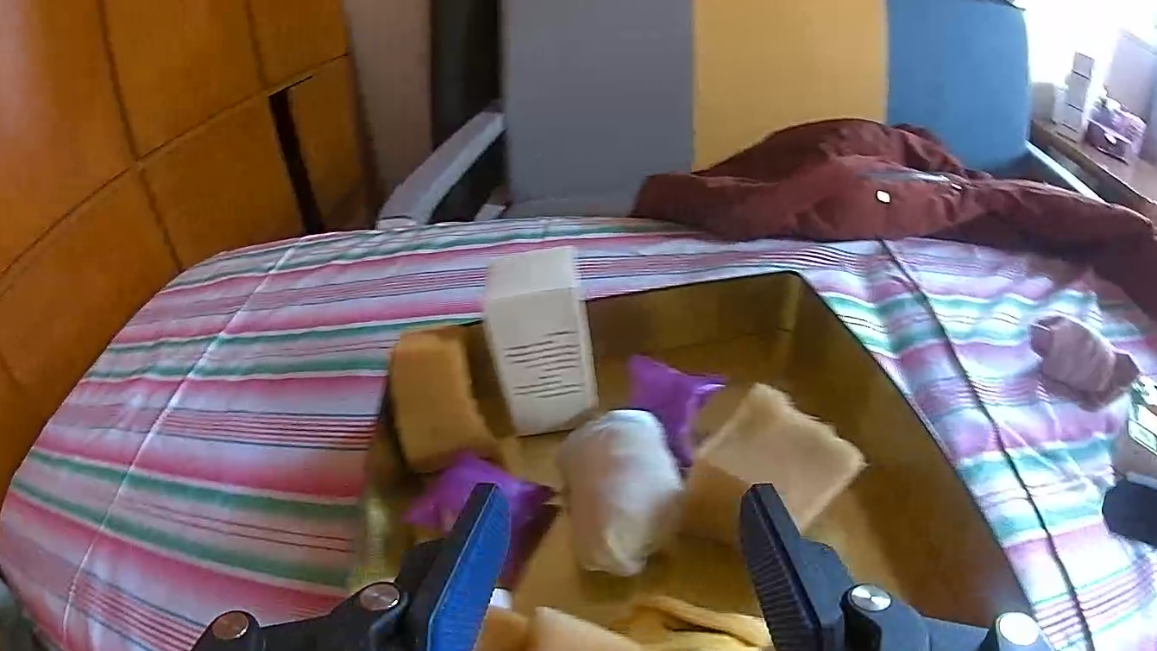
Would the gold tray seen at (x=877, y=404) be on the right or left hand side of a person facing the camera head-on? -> left
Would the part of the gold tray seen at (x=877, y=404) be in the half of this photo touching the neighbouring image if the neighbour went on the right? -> yes
